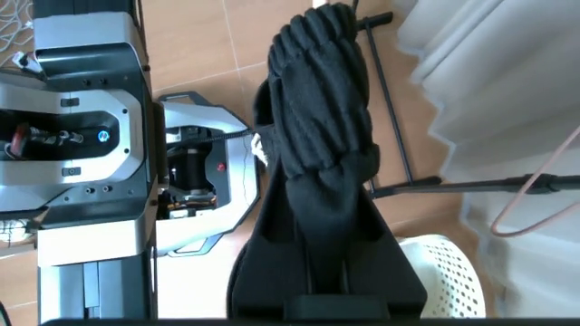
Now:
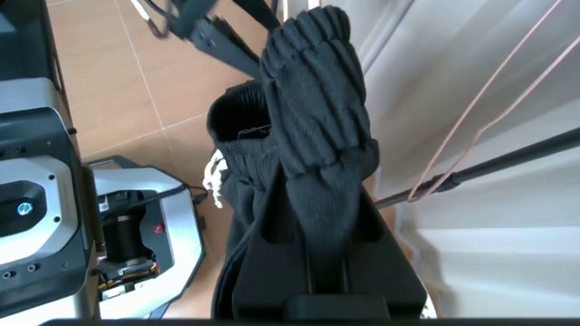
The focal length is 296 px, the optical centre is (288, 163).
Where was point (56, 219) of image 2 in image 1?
[126, 151]
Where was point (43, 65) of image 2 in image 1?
[125, 1]
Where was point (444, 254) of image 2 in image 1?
[512, 252]
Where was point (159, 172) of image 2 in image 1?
[228, 113]
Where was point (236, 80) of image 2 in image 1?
hidden
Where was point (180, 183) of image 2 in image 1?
[246, 127]
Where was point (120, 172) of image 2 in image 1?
[193, 108]
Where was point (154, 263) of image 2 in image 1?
[214, 196]
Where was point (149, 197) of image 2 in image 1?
[216, 136]
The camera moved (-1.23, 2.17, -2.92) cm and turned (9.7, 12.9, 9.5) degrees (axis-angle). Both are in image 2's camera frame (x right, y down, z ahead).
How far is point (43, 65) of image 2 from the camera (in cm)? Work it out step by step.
In image 1: (125, 1)
Lens distortion: small
Without the rotation = (125, 1) rotated by (-9.7, -12.9, -9.5) degrees = (17, 76)
Parallax in x = 17 - 43 = -26 px
Pixels from centre = 17 - 288 = -271 px
Depth = (focal length * move right - pixels from centre * move ahead) / parallax = (296 * (-1.23) - (-271) * (-2.92)) / (-26) = (-364.08 - 791.32) / (-26) = -1155.4 / (-26) = 44.4 cm
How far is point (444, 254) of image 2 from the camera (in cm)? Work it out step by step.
In image 1: (512, 252)
Lens distortion: small
Without the rotation = (512, 252) rotated by (-9.7, -12.9, -9.5) degrees = (444, 263)
Parallax in y = 263 - 254 = 9 px, too small to triangulate
Depth by eye: about 121.9 cm
